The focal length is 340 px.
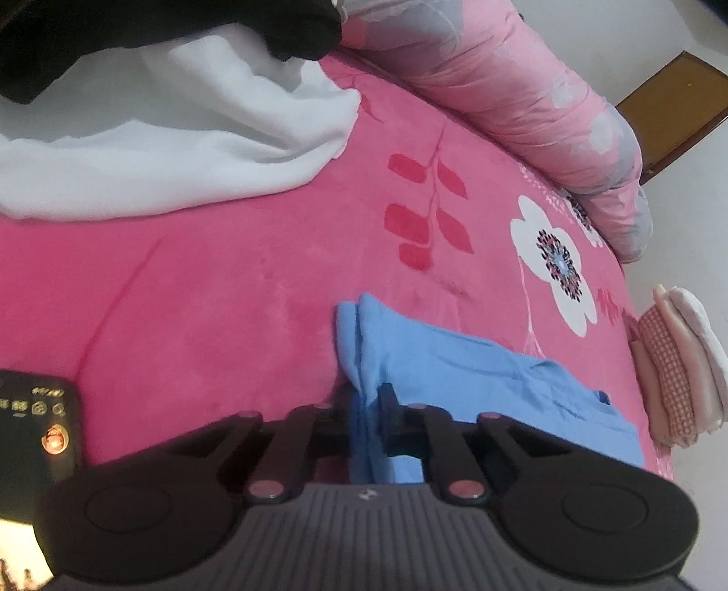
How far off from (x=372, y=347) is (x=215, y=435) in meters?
0.099

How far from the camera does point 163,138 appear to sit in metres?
0.146

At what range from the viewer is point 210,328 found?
0.142 meters

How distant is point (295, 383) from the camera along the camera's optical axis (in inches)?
6.04

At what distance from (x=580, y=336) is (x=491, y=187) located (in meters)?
0.242

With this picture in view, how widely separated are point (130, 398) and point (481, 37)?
22.22 inches

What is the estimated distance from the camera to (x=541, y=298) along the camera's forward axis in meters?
0.363

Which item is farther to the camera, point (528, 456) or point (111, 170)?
point (111, 170)

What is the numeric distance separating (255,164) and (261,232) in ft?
0.152

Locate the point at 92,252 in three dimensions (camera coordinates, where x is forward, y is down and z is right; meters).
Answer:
(0.118, -0.027, -0.127)

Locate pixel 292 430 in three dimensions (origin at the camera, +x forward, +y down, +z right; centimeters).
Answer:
(8.6, 3.2, -2.0)

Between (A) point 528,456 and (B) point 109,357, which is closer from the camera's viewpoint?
(A) point 528,456

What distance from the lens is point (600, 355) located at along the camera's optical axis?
0.420 meters

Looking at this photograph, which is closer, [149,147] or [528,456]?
[528,456]

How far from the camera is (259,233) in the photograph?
0.181 metres

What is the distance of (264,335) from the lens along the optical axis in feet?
0.511

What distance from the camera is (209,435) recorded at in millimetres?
82
